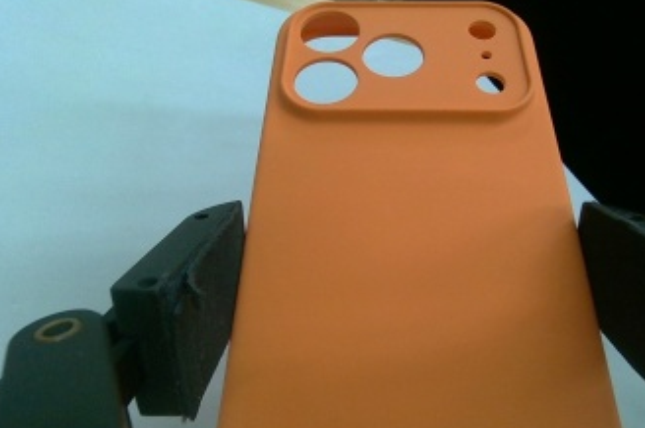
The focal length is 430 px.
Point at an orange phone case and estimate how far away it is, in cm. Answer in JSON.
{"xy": [415, 348], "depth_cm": 7.5}
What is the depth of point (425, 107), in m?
0.10
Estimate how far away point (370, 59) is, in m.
0.38
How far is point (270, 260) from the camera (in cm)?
8.3
